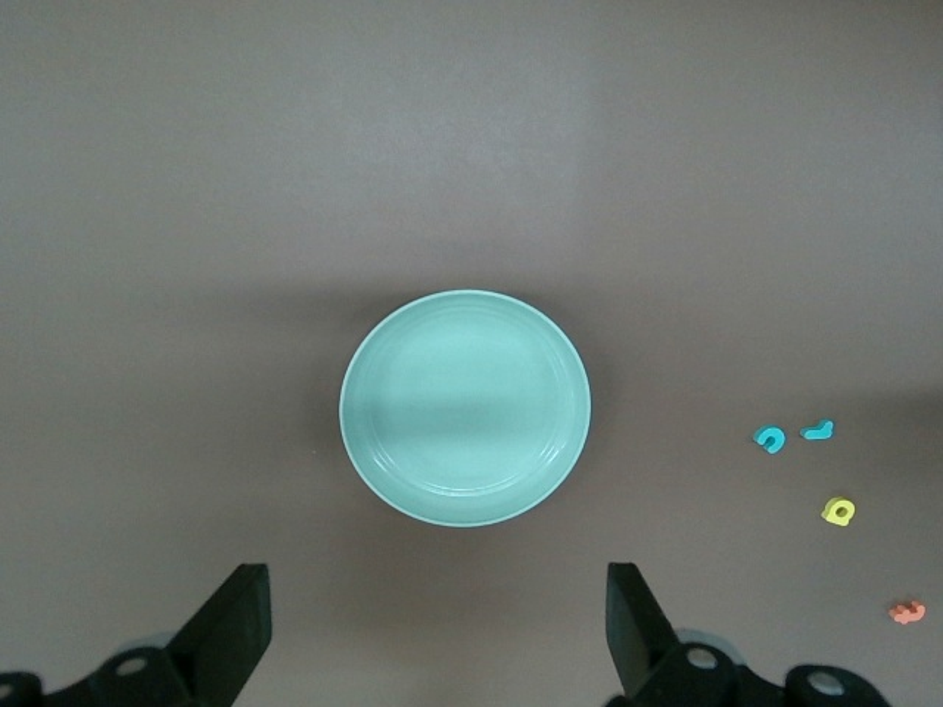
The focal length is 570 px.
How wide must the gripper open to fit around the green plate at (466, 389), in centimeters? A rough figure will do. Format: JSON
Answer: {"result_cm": 20}
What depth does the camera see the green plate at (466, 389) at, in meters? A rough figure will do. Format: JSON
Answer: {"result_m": 0.47}
